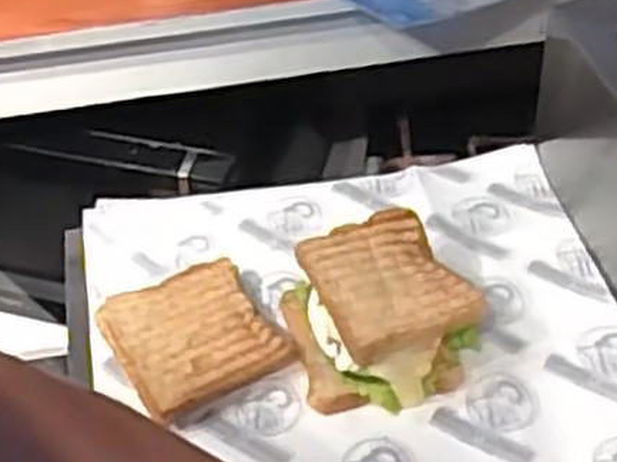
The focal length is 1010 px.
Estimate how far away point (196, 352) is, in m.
0.663
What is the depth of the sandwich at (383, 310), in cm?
65.6
